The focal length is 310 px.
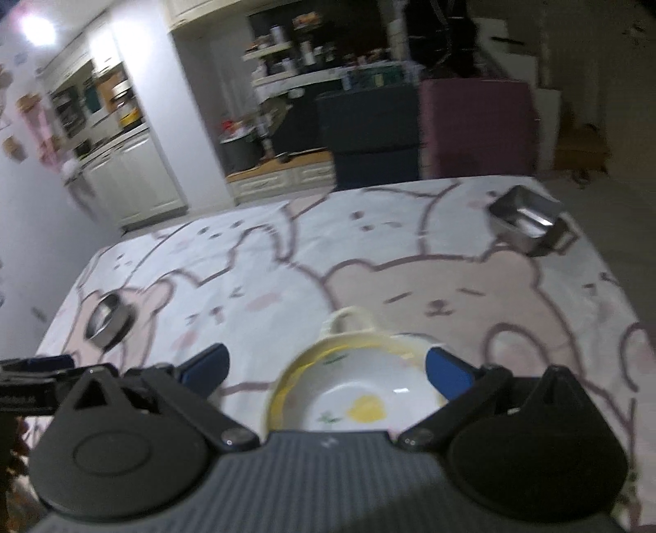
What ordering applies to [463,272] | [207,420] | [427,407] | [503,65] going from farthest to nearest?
1. [503,65]
2. [463,272]
3. [427,407]
4. [207,420]

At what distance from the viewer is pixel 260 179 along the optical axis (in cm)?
216.7

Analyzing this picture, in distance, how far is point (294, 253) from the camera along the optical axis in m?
0.506

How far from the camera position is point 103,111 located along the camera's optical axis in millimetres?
2016

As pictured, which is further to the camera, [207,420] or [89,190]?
[89,190]

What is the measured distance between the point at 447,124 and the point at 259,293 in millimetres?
1642

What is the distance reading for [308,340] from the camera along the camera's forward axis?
0.377 metres

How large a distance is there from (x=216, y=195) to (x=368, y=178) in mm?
1506

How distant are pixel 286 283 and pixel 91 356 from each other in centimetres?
40.9

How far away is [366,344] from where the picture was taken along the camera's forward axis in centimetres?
28.3

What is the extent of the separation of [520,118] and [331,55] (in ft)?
4.269

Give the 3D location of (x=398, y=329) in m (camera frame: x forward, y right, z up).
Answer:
(0.359, 0.084, -0.062)

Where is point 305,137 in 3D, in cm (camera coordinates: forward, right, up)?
(200.0, -16.2, 99.6)

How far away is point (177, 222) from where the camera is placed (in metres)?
2.348

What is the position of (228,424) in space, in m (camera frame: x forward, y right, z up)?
(0.060, -0.022, -0.033)

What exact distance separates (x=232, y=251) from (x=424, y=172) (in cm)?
182.1

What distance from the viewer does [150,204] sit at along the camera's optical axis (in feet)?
7.719

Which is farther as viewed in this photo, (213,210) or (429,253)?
(213,210)

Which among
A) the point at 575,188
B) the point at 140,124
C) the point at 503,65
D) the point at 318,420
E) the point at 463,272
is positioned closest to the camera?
the point at 318,420

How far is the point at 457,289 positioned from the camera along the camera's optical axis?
38.1cm

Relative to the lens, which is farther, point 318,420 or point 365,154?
point 365,154

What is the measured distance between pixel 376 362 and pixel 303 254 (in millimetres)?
266

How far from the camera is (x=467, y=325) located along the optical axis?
339mm
